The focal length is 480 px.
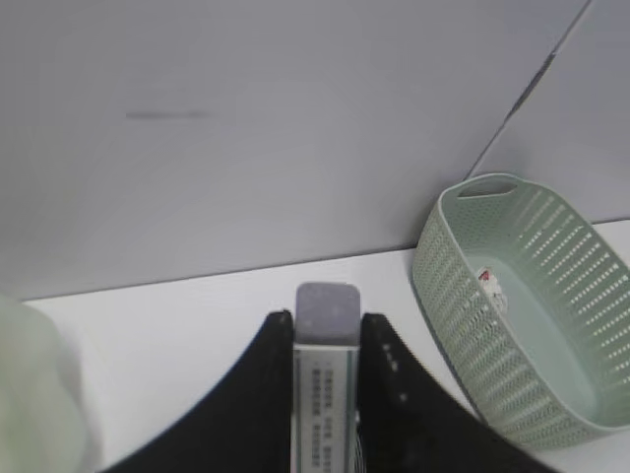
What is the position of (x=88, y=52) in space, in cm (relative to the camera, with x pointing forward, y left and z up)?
(26.5, 12.5, 9.1)

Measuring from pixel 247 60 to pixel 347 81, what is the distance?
7.5 centimetres

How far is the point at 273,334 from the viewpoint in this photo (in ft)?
0.341

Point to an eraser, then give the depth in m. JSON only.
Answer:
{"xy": [327, 379], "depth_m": 0.111}

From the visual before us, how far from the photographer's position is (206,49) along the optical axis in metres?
0.285

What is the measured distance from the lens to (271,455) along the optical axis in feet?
0.266

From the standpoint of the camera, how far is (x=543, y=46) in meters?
0.378

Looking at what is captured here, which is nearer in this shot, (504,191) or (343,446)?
(343,446)

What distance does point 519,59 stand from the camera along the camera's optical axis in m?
0.380

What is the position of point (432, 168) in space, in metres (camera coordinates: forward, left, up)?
(0.455, -0.107, 0.050)

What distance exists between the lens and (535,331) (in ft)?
1.679

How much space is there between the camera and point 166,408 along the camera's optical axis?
1.149 feet

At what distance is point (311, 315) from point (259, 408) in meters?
0.035

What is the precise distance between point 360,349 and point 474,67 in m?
0.321

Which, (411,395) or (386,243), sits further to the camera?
(386,243)

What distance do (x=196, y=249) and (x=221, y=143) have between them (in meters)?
0.117

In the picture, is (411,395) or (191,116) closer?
(411,395)

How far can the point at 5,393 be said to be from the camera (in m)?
0.311
